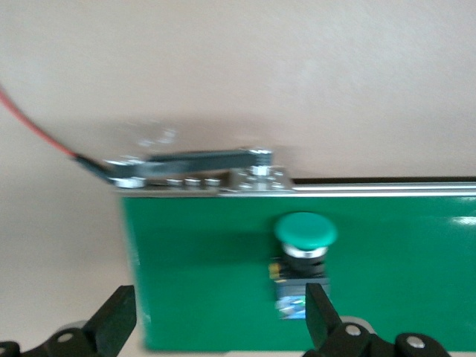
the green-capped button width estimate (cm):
3
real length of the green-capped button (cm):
5
